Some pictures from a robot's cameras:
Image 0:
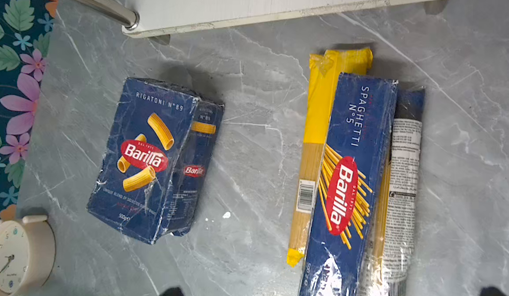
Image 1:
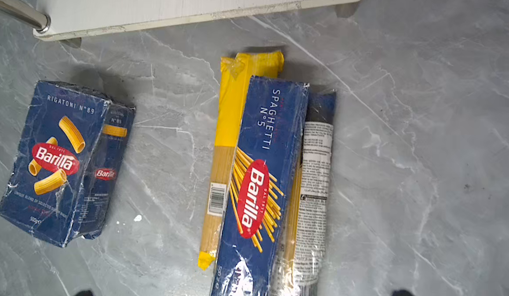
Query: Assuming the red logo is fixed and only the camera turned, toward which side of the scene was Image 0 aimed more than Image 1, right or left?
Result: Left
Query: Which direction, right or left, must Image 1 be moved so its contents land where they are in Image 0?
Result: Right
